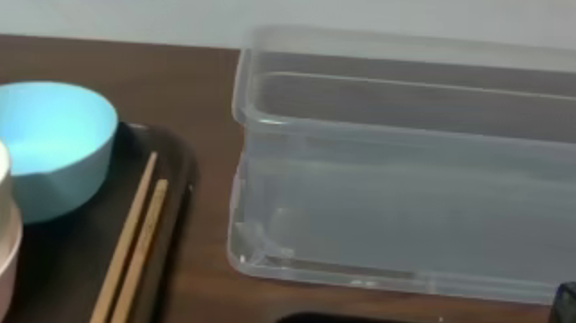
Q1. How do the chopsticks at (126, 300) and the surface at (72, 34) compare, which is closer to the camera?
A1. the chopsticks at (126, 300)

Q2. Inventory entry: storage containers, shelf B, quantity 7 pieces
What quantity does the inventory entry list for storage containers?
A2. 7 pieces

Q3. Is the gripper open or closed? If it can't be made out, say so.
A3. Can't tell; too little of it shows.

Q4. Estimate the distance between the camera and the blue bowl at (29, 139). Answer in millimetres.
A4. ~411 mm

Q5. distance from camera to the surface at (431, 185) (millimetres)?
A5. ~323 mm

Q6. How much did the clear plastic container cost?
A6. The photo can't show what the container cost, so I can't tell.

Q7. quick q: the surface at (103, 171) under 200 mm from the cam? (Y/N)
A7. N

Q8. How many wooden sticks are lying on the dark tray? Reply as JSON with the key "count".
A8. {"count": 2}

